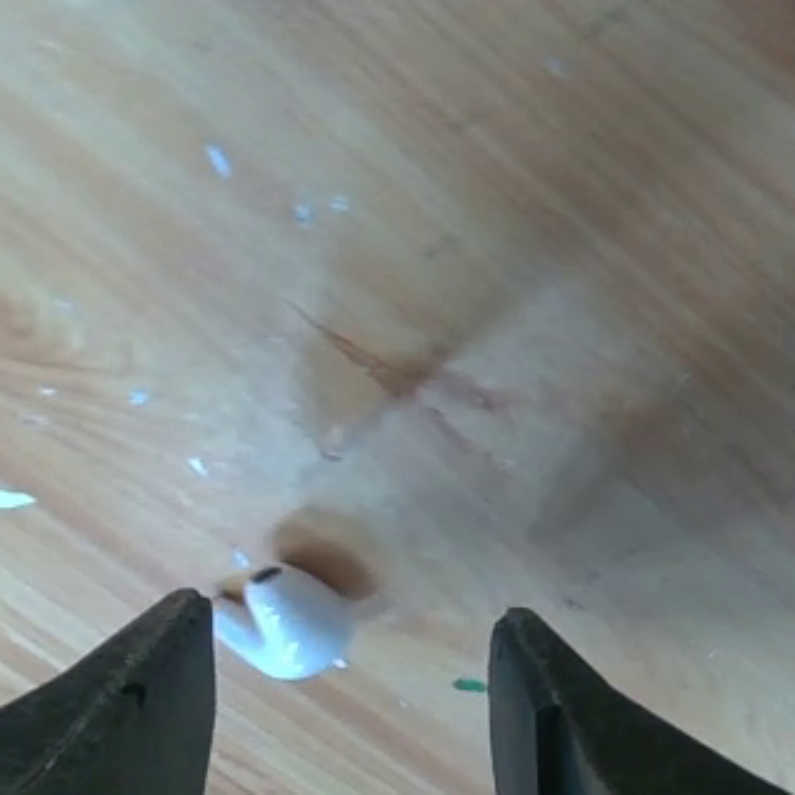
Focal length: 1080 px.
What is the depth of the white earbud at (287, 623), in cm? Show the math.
Real size: about 1.9 cm
Endpoints: (243, 590), (335, 659)
Size in the image = sqrt((335 - 243)^2 + (659 - 590)^2) = 115 px
Distance from the camera = focal length * real size / size in the image = 1080 * 1.9 / 115 = 17.8 cm
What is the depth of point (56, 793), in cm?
8.0
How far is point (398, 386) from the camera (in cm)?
13.6
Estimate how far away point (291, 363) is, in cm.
13.9
